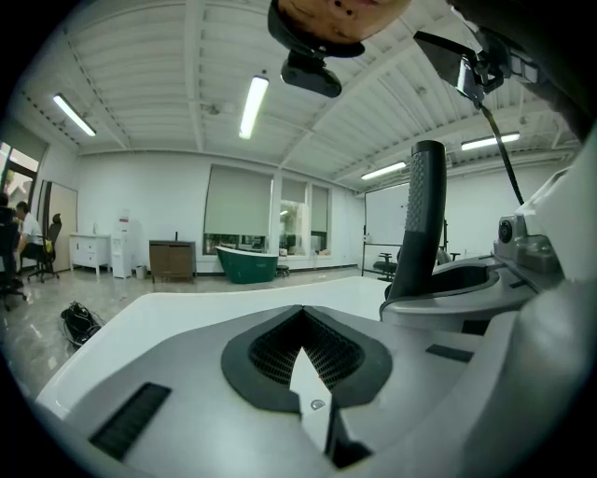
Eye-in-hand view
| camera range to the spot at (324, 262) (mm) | 4106 |
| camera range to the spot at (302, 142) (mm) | 2339 |
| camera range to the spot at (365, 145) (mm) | 2476 |
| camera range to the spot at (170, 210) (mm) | 2316 |
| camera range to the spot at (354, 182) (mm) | 4240 |
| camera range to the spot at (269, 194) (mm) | 3422 |
